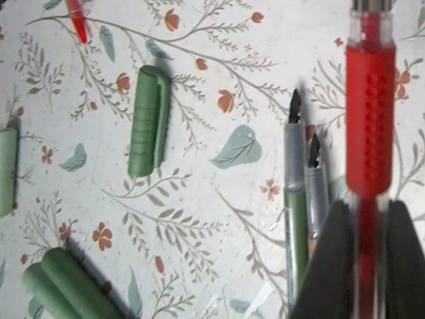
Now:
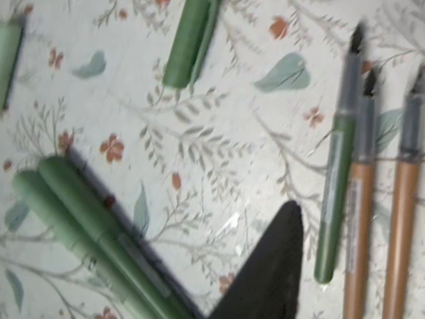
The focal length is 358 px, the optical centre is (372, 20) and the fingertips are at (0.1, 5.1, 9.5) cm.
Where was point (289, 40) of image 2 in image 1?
[237, 112]
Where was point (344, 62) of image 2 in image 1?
[286, 133]
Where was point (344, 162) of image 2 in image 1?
[300, 239]
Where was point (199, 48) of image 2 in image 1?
[157, 132]
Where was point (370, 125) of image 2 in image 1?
[320, 196]
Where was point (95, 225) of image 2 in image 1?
[93, 315]
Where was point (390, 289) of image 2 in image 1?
out of view
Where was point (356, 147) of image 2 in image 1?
[310, 221]
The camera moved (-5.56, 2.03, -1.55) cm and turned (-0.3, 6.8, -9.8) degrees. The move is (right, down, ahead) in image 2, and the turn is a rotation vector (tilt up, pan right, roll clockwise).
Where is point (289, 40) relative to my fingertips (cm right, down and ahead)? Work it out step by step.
Match in image 1: (237, 112)
Lens distortion: small
Corrected for the turn = (237, 112) rotated by (0.3, -6.8, 9.8) degrees = (172, 86)
Parallax in x = 172 - 289 = -117 px
Pixels from centre = 172 - 372 = -200 px
Depth = (focal length × move right - pixels from centre × move ahead) / parallax = (358 × (-5.56) - (-200) × (-1.55)) / (-117) = (-1990.48 - 310) / (-117) = -2300.48 / (-117) = 19.7 cm
Right of the camera = (x - centre x) × depth / focal length = (289 - 372) × 19.7 / 358 = -4.6 cm
Down from the camera = (y - centre y) × depth / focal length = (40 - 20) × 19.7 / 358 = 1.1 cm
Offset = (right, down, depth) - fingertips = (-4.6, 1.1, 19.7) - (0.1, 5.1, 9.5) = (-4.7, -4.0, 10.2) cm
Is that point where the fingertips would close? no
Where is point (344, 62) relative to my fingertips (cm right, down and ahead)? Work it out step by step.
Match in image 1: (286, 133)
Lens distortion: small
Corrected for the turn = (286, 133) rotated by (0.3, -6.8, 9.8) degrees = (221, 115)
Parallax in x = 221 - 344 = -123 px
Pixels from centre = 221 - 372 = -151 px
Depth = (focal length × move right - pixels from centre × move ahead) / parallax = (358 × (-5.56) - (-151) × (-1.55)) / (-123) = (-1990.48 - 234.05) / (-123) = -2224.53 / (-123) = 18.1 cm
Right of the camera = (x - centre x) × depth / focal length = (344 - 372) × 18.1 / 358 = -1.4 cm
Down from the camera = (y - centre y) × depth / focal length = (62 - 20) × 18.1 / 358 = 2.1 cm
Offset = (right, down, depth) - fingertips = (-1.4, 2.1, 18.1) - (0.1, 5.1, 9.5) = (-1.5, -3.0, 8.6) cm
Is that point where the fingertips would close? no
